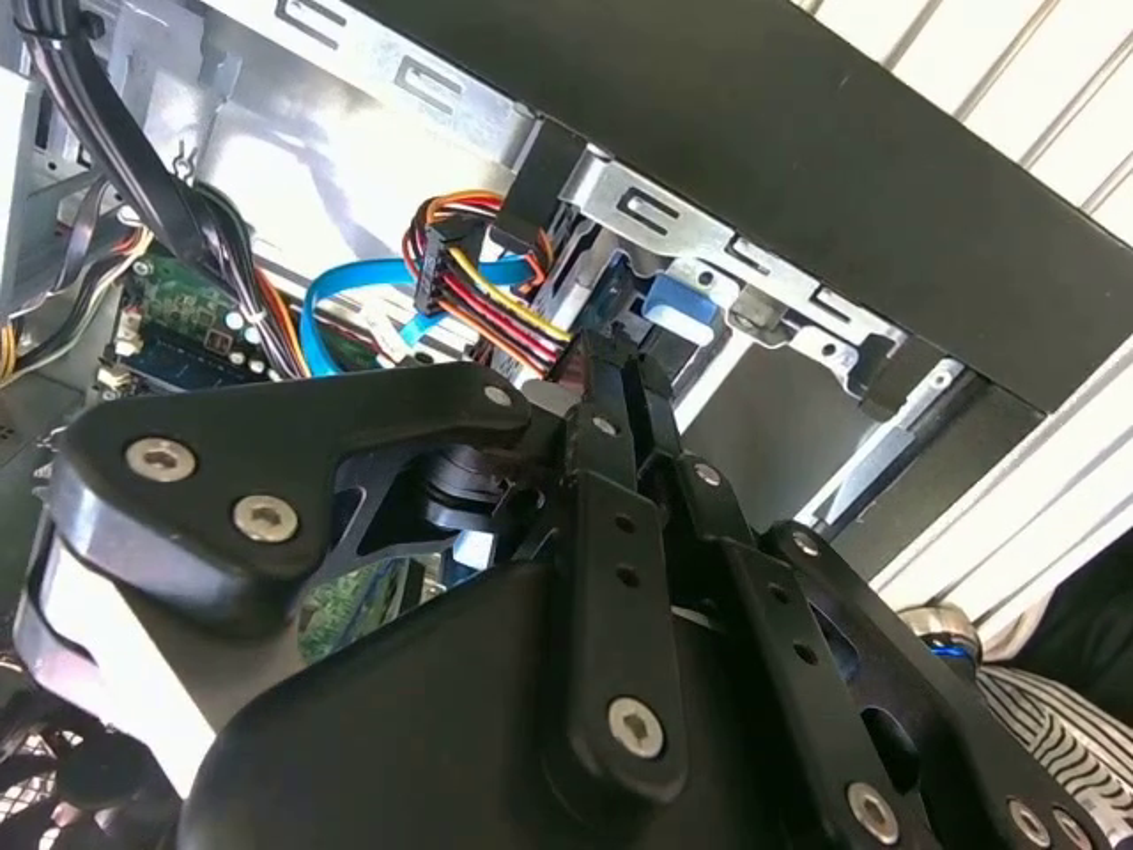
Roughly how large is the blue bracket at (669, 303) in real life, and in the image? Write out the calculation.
Physical size ≈ 1.7 cm
Edge pixels: (646, 291), (712, 327)
Size in the image = √((712 - 646)² + (327 - 291)²) = 75 px
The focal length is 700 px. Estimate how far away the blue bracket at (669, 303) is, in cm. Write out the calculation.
Distance = focal length × physical size / size in the image = 700 × 1.7 / 75 = 15.9 cm
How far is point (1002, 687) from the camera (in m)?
0.736
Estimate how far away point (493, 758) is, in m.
0.065
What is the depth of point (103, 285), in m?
0.299
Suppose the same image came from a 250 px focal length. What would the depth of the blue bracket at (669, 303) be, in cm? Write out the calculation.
Distance = focal length × physical size / size in the image = 250 × 1.7 / 75 = 5.7 cm
